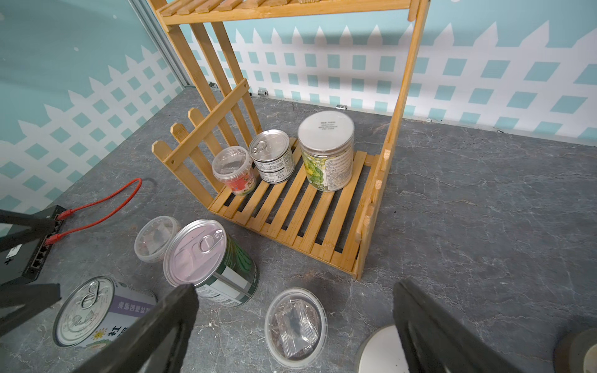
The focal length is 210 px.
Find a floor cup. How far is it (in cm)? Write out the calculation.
Location: (295, 326)
Endpoints: (264, 328), (327, 328)
Size in pixels = 327 − 264 = 63 px
Real size ≈ 6.9 cm
Distance from the camera = focal length × real size / size in pixels = 210 × 6.9 / 63 = 23.0 cm
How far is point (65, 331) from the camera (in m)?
0.255
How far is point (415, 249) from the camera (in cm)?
31.1
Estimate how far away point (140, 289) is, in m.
0.325
